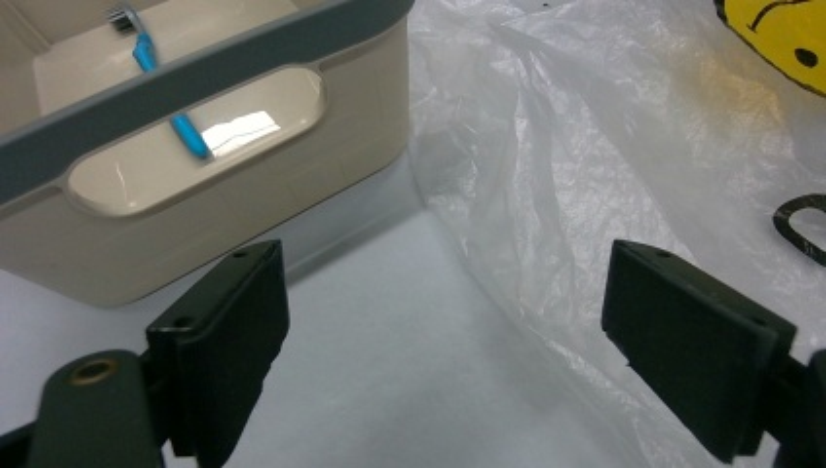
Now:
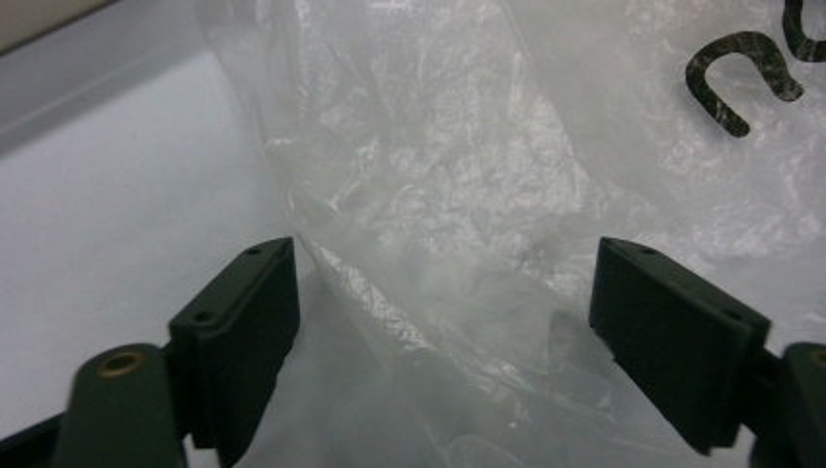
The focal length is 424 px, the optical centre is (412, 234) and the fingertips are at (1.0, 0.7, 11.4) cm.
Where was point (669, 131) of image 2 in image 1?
[770, 262]
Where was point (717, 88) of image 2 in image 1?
[801, 231]
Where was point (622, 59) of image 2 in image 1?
[723, 212]
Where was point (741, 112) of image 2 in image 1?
[824, 248]
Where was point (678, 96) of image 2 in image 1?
[771, 237]
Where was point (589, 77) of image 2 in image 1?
[700, 225]
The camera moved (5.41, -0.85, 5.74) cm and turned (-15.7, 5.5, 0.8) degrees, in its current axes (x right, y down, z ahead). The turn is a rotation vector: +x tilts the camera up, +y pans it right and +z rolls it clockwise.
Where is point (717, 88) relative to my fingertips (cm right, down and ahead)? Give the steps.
Same point in image 1: (801, 231)
Lens distortion: small
Without the rotation = (801, 231) rotated by (15.7, -5.5, -0.8) degrees = (745, 111)
Shift in x = 745 - 717 = 28 px
Pixels from centre = 745 - 412 = 333 px
Depth = (focal length · move right - pixels from centre · move ahead) / shift = (424 · 5.41 - 333 · 5.74) / 28 = (2293.84 - 1911.42) / 28 = 382.42 / 28 = 13.7 cm
Right of the camera = (x - centre x) · depth / focal length = (717 - 412) · 13.7 / 424 = 9.9 cm
Down from the camera = (y - centre y) · depth / focal length = (88 - 234) · 13.7 / 424 = -4.7 cm
Offset = (right, down, depth) - fingertips = (9.9, -4.7, 13.7) - (1.0, 0.7, 11.4) = (8.9, -5.4, 2.3) cm
If I closed now, would that point be between the fingertips? no
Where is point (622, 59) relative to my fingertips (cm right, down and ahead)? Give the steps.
Same point in image 1: (723, 212)
Lens distortion: small
Without the rotation = (723, 212) rotated by (15.7, -5.5, -0.8) degrees = (677, 92)
Shift in x = 677 - 622 = 55 px
Pixels from centre = 677 - 412 = 265 px
Depth = (focal length · move right - pixels from centre · move ahead) / shift = (424 · 5.41 - 265 · 5.74) / 55 = (2293.84 - 1521.1) / 55 = 772.74 / 55 = 14.0 cm
Right of the camera = (x - centre x) · depth / focal length = (622 - 412) · 14.0 / 424 = 6.9 cm
Down from the camera = (y - centre y) · depth / focal length = (59 - 234) · 14.0 / 424 = -5.8 cm
Offset = (right, down, depth) - fingertips = (6.9, -5.8, 14.0) - (1.0, 0.7, 11.4) = (5.9, -6.5, 2.6) cm
If I closed now, would that point be between the fingertips? no
